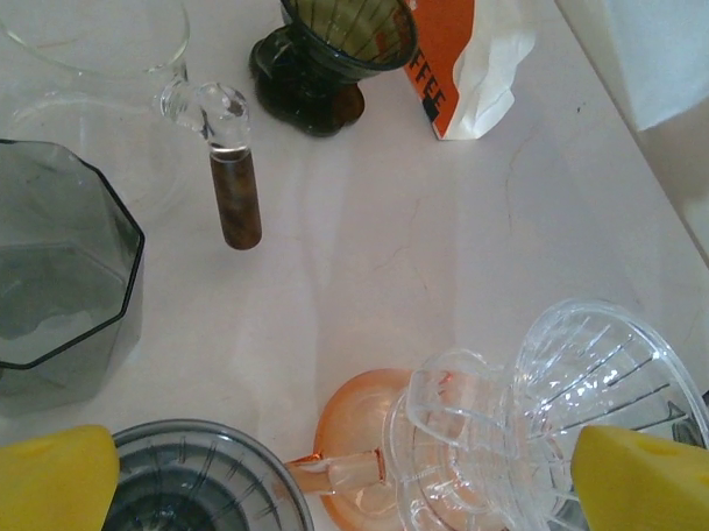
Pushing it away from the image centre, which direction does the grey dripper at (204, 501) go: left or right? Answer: Left
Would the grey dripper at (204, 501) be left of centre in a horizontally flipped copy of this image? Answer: No
